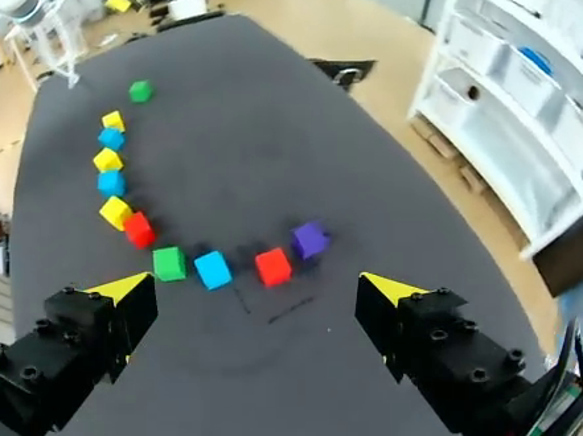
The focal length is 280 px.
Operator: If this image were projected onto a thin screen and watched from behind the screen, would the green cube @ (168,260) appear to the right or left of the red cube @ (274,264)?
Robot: right
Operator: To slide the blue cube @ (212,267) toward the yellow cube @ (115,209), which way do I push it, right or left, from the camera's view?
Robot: left
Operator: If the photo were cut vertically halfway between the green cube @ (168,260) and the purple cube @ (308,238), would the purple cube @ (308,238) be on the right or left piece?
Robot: right
